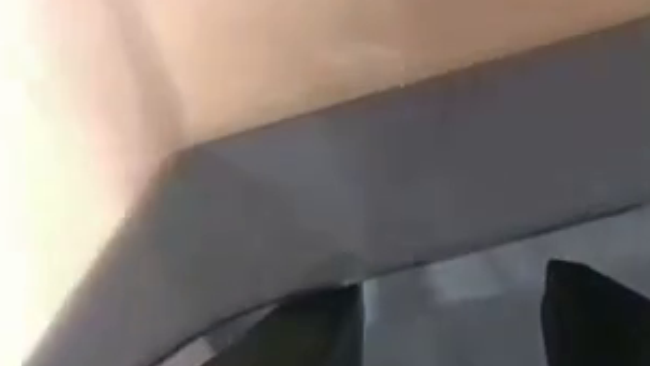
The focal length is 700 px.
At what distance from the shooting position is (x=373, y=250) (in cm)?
9.8

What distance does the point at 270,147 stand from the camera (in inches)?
5.23

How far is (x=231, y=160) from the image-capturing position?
135 mm

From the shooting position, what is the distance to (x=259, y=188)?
0.123m

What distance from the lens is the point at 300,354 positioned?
0.073 m

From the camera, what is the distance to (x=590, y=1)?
0.126m
